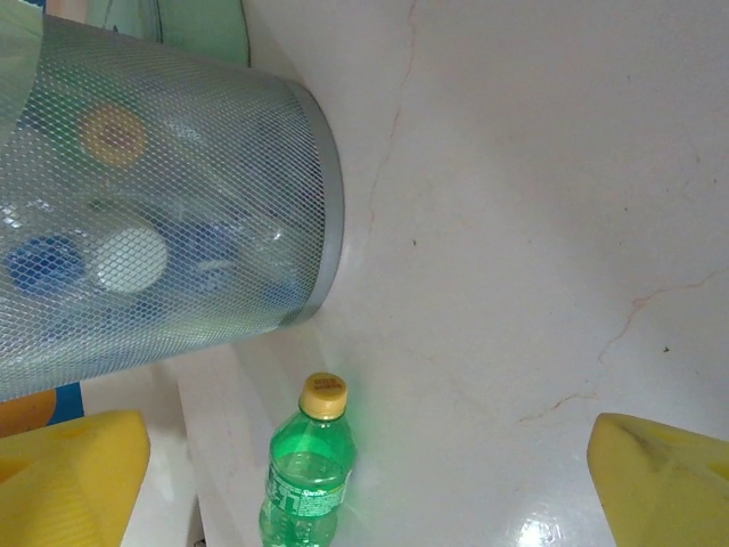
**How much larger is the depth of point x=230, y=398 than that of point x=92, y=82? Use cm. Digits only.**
30.5

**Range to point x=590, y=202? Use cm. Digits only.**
18.3

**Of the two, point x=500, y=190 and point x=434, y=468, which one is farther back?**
point x=434, y=468

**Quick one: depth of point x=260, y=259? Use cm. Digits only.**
28.7

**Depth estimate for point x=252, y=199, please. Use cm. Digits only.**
27.4

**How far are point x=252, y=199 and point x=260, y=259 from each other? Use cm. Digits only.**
3.8

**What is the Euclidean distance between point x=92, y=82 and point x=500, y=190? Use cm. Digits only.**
21.2

